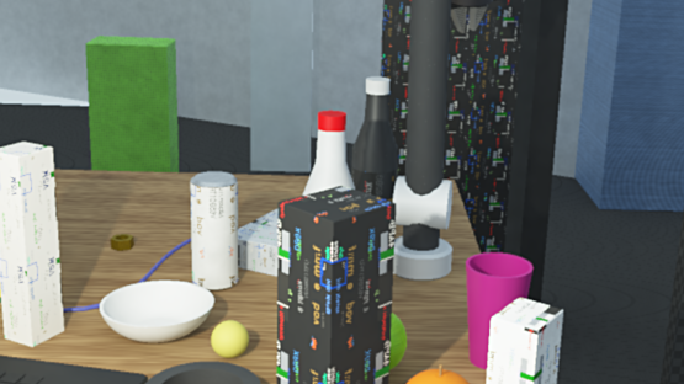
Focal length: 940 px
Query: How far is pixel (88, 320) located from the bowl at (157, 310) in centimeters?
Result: around 7.2 centimeters
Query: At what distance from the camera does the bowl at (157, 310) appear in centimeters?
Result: around 105.0 centimeters
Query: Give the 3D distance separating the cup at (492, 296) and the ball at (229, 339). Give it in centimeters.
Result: around 26.3 centimeters
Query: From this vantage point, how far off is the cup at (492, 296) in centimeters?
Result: around 91.0 centimeters
